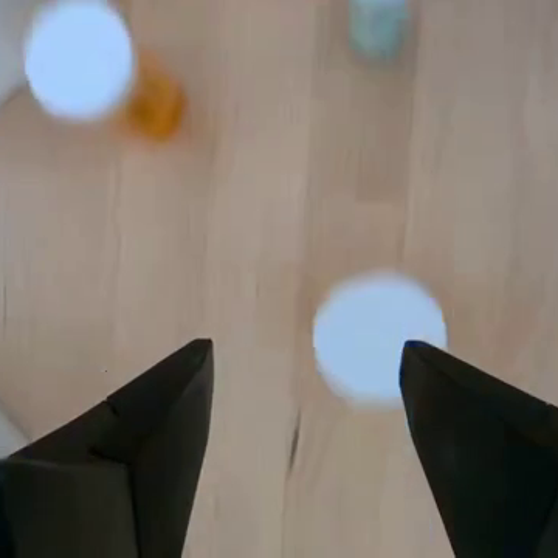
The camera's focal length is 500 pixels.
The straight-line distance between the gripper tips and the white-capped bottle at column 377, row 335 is 0.070 m.
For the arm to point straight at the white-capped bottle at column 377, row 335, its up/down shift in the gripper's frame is 0.020 m down.
